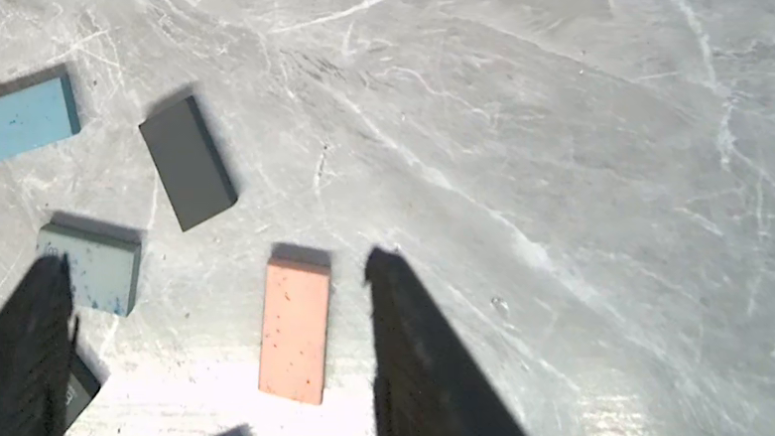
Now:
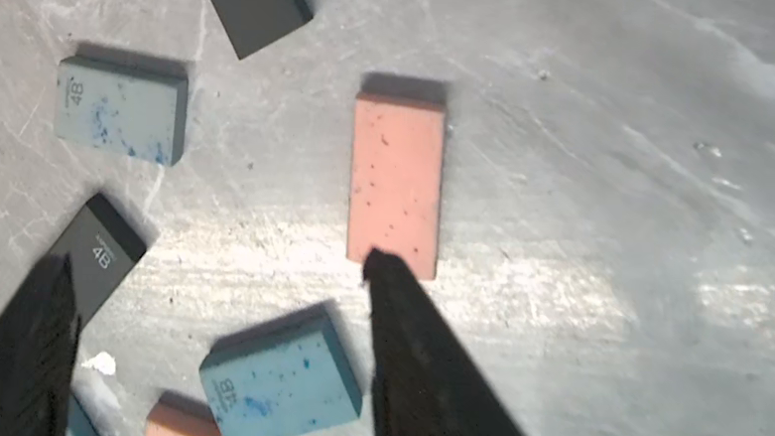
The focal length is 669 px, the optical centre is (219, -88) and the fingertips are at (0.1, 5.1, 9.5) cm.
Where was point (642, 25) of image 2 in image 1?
[458, 213]
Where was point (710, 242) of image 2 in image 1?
[503, 370]
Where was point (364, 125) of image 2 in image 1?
[273, 284]
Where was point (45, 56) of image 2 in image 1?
[24, 222]
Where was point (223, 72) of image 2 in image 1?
[169, 239]
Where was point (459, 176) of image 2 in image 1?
[340, 323]
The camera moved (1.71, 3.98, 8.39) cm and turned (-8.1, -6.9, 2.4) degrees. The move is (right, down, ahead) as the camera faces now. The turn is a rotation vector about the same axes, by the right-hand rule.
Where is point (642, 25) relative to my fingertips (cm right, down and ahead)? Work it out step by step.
Same point in image 1: (458, 213)
Lens distortion: small
Without the rotation = (458, 213) rotated by (8.1, 6.9, -2.4) degrees = (549, 106)
Shift in x = 549 - 642 = -93 px
Pixels from centre = 549 - 219 = 330 px
Depth = (focal length * move right - pixels from centre * move ahead) / shift = (669 * 1.71 - 330 * 8.39) / (-93) = (1143.99 - 2768.7) / (-93) = -1624.71 / (-93) = 17.5 cm
Right of the camera: about 11.1 cm
Down from the camera: about 2.8 cm
From the fingertips = (right, down, depth) - fingertips = (11.1, 2.8, 17.5) - (0.1, 5.1, 9.5) = (11.0, -2.3, 8.0) cm
Between the fingers? no
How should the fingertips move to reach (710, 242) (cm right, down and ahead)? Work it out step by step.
Same point in image 1: (503, 370)
Lens distortion: small
Without the rotation = (503, 370) rotated by (8.1, 6.9, -2.4) degrees = (592, 251)
Shift in x = 592 - 710 = -118 px
Pixels from centre = 592 - 219 = 373 px
Depth = (focal length * move right - pixels from centre * move ahead) / shift = (669 * 1.71 - 373 * 8.39) / (-118) = (1143.99 - 3129.47) / (-118) = -1985.48 / (-118) = 16.8 cm
Right of the camera: about 12.4 cm
Down from the camera: about 7.8 cm
From the fingertips = (right, down, depth) - fingertips = (12.4, 7.8, 16.8) - (0.1, 5.1, 9.5) = (12.3, 2.7, 7.3) cm
Between the fingers? no
